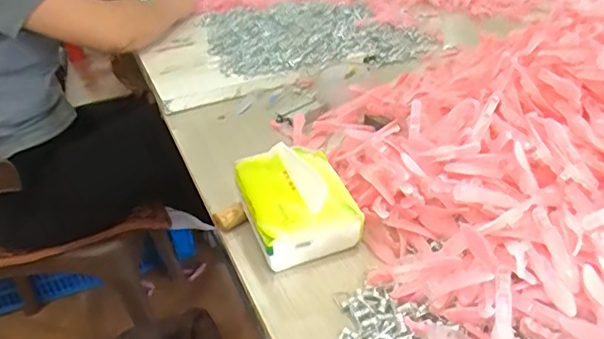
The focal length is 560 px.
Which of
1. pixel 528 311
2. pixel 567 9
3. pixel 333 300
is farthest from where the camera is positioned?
pixel 567 9

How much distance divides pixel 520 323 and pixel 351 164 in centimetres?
26.0

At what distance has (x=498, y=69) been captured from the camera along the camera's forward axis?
2.035 feet

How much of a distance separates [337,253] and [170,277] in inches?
46.19

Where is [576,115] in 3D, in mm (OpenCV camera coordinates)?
(267, -53, 547)

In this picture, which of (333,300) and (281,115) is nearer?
(333,300)

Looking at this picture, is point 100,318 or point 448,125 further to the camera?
point 100,318

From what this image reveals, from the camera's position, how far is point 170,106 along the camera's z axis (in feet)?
2.907

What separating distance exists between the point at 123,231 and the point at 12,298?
59.2 centimetres

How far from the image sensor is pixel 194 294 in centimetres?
161.2

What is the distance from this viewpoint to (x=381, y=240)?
54.1cm

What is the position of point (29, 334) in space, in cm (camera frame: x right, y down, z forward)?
(-68.6, 41.5, 141.3)

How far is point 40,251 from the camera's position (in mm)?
1025

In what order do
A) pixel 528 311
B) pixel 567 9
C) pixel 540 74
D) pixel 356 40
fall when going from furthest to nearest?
pixel 356 40 → pixel 567 9 → pixel 540 74 → pixel 528 311

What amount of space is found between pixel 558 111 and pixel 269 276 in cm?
33.1

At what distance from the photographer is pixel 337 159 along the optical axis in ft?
2.095

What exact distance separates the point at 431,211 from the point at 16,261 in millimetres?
808

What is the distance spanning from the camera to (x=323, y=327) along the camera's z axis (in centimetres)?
46.0

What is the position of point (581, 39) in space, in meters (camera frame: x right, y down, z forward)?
(0.297, -0.139, 0.597)

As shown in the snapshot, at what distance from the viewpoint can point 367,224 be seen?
54.8cm

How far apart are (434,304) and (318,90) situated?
0.503 metres

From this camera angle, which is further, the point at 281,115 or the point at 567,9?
the point at 281,115

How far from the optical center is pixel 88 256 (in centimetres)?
105.6
